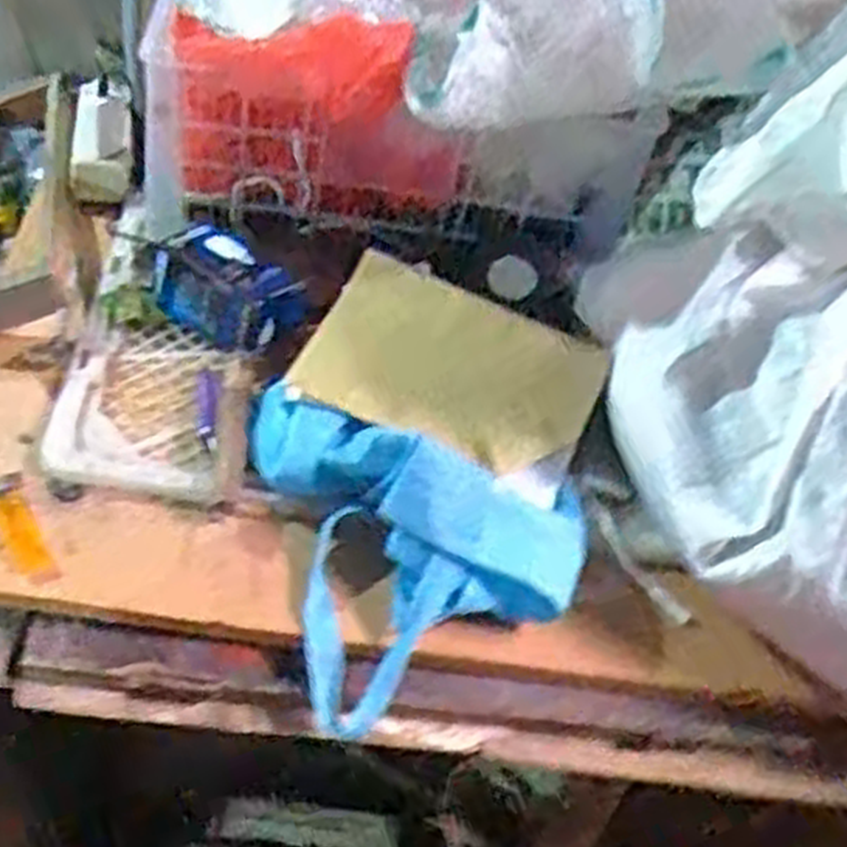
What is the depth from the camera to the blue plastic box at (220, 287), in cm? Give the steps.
Edge pixels: (152, 287), (303, 287)
True span parallel to the image plane: about 12.2 cm
Apparent span = 303 - 152 = 151 px
Focal length: about 1090 px
Distance = focal length * true span / apparent span = 1090 * 12.2 / 151 = 88.1 cm
